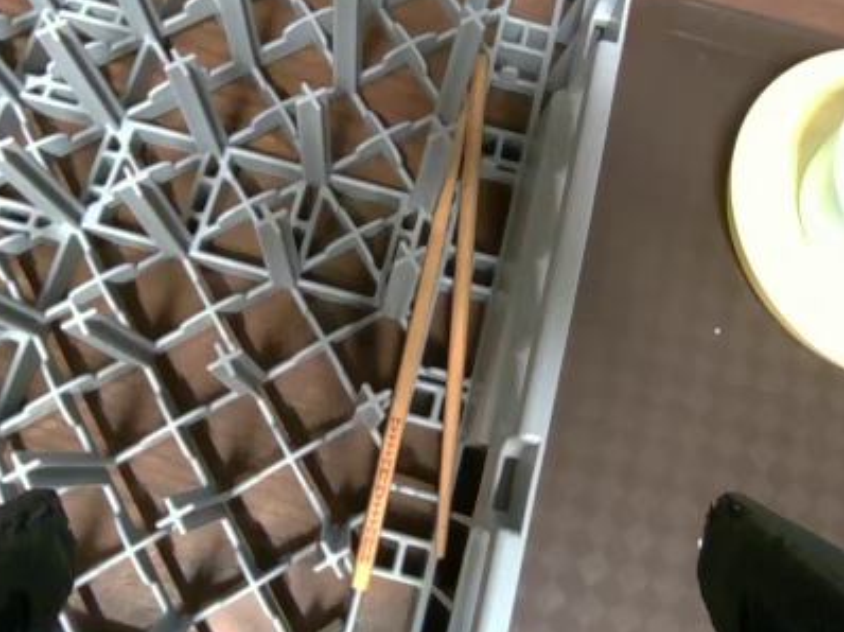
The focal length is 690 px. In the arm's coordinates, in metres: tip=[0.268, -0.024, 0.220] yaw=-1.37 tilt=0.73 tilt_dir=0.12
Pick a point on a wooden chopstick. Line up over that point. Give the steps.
Wooden chopstick: at (469, 130)
Spot straight below the gripper: (337, 497)
Offset right in the picture ~ 0.060 m
Offset up in the picture ~ 0.169 m
Picture right, in the arm's axes = (cos(yaw), sin(yaw)) = (cos(-1.37), sin(-1.37)) = (0.199, -0.980)
Picture up, in the arm's axes = (-sin(yaw), cos(yaw)) = (0.980, 0.199)
Move = offset right * picture right + offset up * picture up = 0.060 * (0.199, -0.980) + 0.169 * (0.980, 0.199) = (0.178, -0.025) m
New position = tip + move = (0.268, -0.024) + (0.178, -0.025) = (0.446, -0.049) m
Length of the move = sqrt(0.178**2 + (-0.025)**2) = 0.180 m
Lined up already (within 0.02 m)? 0.180 >= 0.02, so no
